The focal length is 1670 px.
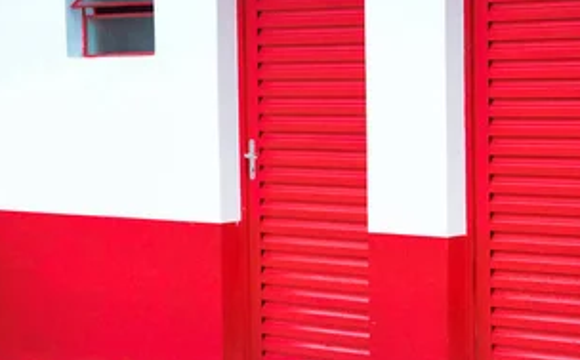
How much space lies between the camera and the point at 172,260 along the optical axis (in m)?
9.29

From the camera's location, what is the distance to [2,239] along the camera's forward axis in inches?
399

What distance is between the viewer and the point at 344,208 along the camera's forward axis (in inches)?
348

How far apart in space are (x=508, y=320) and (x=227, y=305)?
172 centimetres

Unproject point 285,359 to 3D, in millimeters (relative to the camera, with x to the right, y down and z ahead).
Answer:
(-26, 984, 9144)

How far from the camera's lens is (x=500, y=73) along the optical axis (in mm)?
8091

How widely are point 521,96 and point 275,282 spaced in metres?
1.92

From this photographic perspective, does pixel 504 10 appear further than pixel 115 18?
No

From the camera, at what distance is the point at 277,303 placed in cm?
916

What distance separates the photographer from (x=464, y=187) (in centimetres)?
819

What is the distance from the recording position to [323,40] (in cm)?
885

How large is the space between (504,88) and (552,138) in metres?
0.36

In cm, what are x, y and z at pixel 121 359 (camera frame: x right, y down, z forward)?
(-97, 103, 959)

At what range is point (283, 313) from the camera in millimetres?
9131

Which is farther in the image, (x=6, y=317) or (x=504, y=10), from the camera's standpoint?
(x=6, y=317)

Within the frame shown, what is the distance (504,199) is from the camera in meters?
8.13

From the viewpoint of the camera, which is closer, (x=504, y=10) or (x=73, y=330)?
(x=504, y=10)

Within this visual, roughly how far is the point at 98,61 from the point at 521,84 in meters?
2.74

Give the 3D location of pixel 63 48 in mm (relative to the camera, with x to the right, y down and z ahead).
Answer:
(-1313, -765, 9762)

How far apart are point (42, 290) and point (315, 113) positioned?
2.15m

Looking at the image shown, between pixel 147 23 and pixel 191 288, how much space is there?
1557 millimetres
